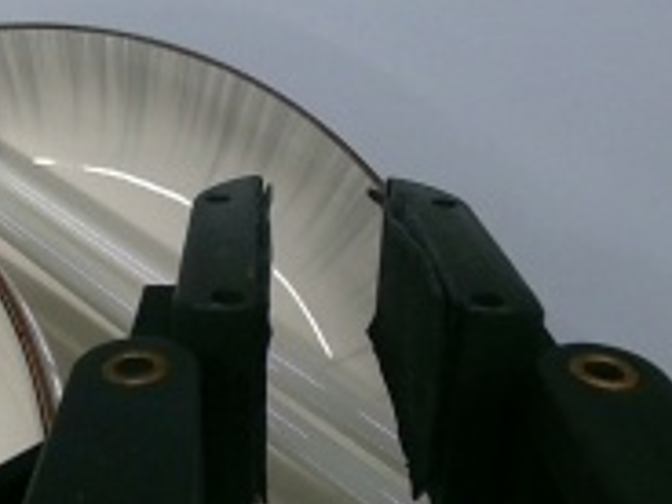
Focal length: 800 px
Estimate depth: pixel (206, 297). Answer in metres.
Around 0.077 m.
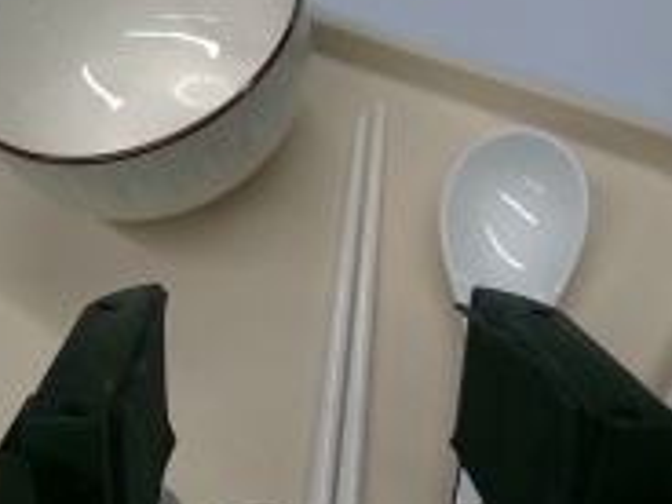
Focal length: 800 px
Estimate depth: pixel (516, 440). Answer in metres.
Around 0.088 m.
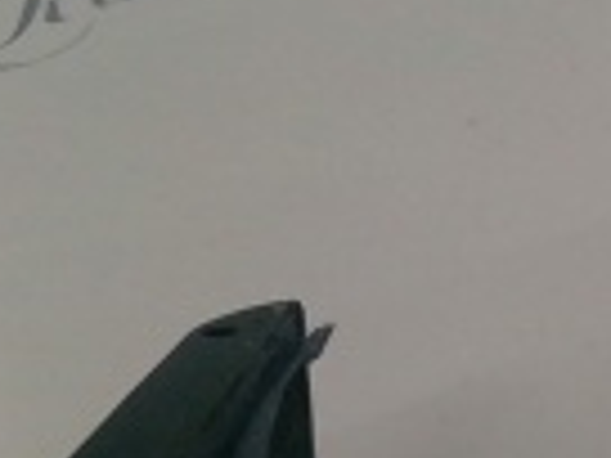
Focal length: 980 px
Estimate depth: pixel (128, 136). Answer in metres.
Around 0.220 m.
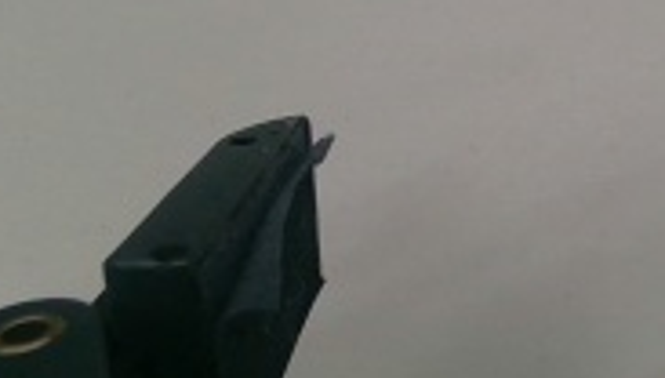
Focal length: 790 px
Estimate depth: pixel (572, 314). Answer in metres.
Around 0.148 m.
